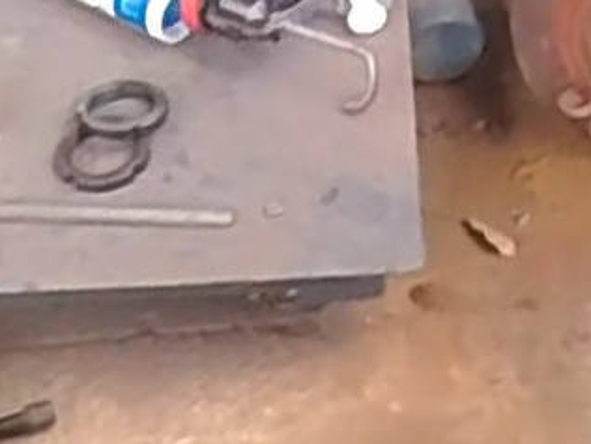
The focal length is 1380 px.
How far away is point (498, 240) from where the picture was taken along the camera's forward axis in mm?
1093

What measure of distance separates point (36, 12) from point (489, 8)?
0.446 m

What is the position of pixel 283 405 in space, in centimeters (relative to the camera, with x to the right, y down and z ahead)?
(-0.9, 13.3, 100.6)

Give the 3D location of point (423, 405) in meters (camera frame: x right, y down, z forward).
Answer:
(0.092, 0.131, 1.001)

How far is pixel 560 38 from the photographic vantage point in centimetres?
106.1

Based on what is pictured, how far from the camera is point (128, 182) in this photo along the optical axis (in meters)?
1.009

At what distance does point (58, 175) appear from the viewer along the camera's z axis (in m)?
1.016

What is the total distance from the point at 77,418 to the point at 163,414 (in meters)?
0.063

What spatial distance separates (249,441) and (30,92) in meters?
0.318

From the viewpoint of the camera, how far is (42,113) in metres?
1.046

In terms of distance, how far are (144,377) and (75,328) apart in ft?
0.232

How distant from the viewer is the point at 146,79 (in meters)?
1.071

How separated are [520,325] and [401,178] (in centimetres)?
14.8

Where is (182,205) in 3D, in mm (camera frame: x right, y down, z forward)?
(-82, -12, 995)

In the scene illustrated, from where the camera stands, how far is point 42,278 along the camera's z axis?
3.135 ft

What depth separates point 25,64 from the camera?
109.3 centimetres

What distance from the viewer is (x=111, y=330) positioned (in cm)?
105.8
